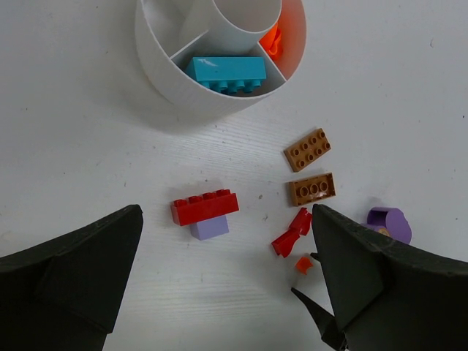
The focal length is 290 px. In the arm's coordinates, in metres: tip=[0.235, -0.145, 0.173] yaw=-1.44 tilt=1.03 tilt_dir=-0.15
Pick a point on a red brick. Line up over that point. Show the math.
Red brick: pixel (205, 207)
Going straight down, the gripper lands at: (165, 206)
Error right in the picture ≈ 0.034 m
Error up in the picture ≈ -0.001 m
Picture right, in the arm's axes = (cos(yaw), sin(yaw)) = (cos(-1.44), sin(-1.44)) = (0.130, -0.991)
Picture up, in the arm's axes = (-sin(yaw), cos(yaw)) = (0.991, 0.130)
Move = error right × picture right + error up × picture up = 0.034 × (0.130, -0.991) + (-0.001) × (0.991, 0.130) = (0.003, -0.034) m
Goal = tip + move = (0.235, -0.145) + (0.003, -0.034) = (0.238, -0.179) m
Length of the move = √(0.003² + (-0.034)²) = 0.034 m
Lined up before the move (within 0.02 m)? 0.034 ≥ 0.02, so no
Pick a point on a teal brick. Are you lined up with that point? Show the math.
Teal brick: pixel (225, 71)
Going straight down, the gripper lands at: (165, 206)
Error right in the picture ≈ 0.030 m
Error up in the picture ≈ 0.110 m
Picture right, in the arm's axes = (cos(yaw), sin(yaw)) = (cos(-1.44), sin(-1.44)) = (0.130, -0.991)
Picture up, in the arm's axes = (-sin(yaw), cos(yaw)) = (0.991, 0.130)
Move = error right × picture right + error up × picture up = 0.030 × (0.130, -0.991) + 0.110 × (0.991, 0.130) = (0.113, -0.015) m
Goal = tip + move = (0.235, -0.145) + (0.113, -0.015) = (0.348, -0.160) m
Length of the move = √(0.113² + (-0.015)²) = 0.114 m
Lined up (within 0.02 m)? 0.114 ≥ 0.02, so no
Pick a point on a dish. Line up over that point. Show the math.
Dish: pixel (168, 80)
Going straight down, the gripper lands at: (165, 206)
Error right in the picture ≈ -0.012 m
Error up in the picture ≈ 0.105 m
Picture right, in the arm's axes = (cos(yaw), sin(yaw)) = (cos(-1.44), sin(-1.44)) = (0.130, -0.991)
Picture up, in the arm's axes = (-sin(yaw), cos(yaw)) = (0.991, 0.130)
Move = error right × picture right + error up × picture up = -0.012 × (0.130, -0.991) + 0.105 × (0.991, 0.130) = (0.102, 0.026) m
Goal = tip + move = (0.235, -0.145) + (0.102, 0.026) = (0.337, -0.119) m
Length of the move = √(0.102² + 0.026²) = 0.105 m
Lined up before the move (within 0.02 m)? 0.105 ≥ 0.02, so no
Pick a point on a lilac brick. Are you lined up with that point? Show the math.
Lilac brick: pixel (209, 229)
Going straight down, the gripper lands at: (165, 206)
Error right in the picture ≈ 0.038 m
Error up in the picture ≈ -0.023 m
Picture right, in the arm's axes = (cos(yaw), sin(yaw)) = (cos(-1.44), sin(-1.44)) = (0.130, -0.991)
Picture up, in the arm's axes = (-sin(yaw), cos(yaw)) = (0.991, 0.130)
Move = error right × picture right + error up × picture up = 0.038 × (0.130, -0.991) + (-0.023) × (0.991, 0.130) = (-0.018, -0.041) m
Goal = tip + move = (0.235, -0.145) + (-0.018, -0.041) = (0.217, -0.186) m
Length of the move = √((-0.018)² + (-0.041)²) = 0.045 m
Lined up (within 0.02 m)? 0.045 ≥ 0.02, so no
